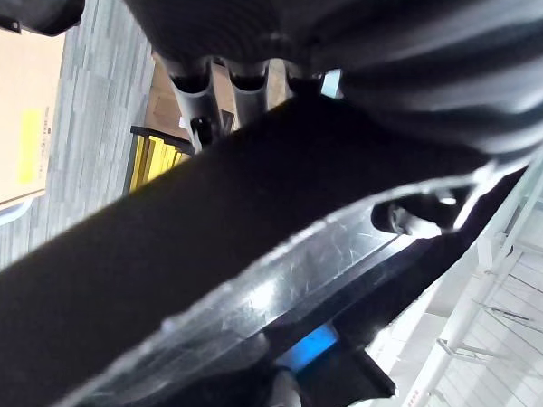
The z-distance from the camera to the point at <183, 23> is 7.6 centimeters.
The point at <238, 81> appears at a camera distance of 13.5 centimeters.
Relative to the camera, the point at <347, 90> sits at a depth of 9.1 centimeters.
The distance from the point at <216, 304> to the point at <384, 105> is 13.8 centimeters.
Of the point at <10, 190> and the point at <216, 304>, the more remote from the camera is the point at <10, 190>.
The straight-line distance between the point at <238, 81> and the point at <138, 314> is 10.7 centimeters.
From the point at <10, 190> to the point at <183, 23> it is 56.6 centimeters.
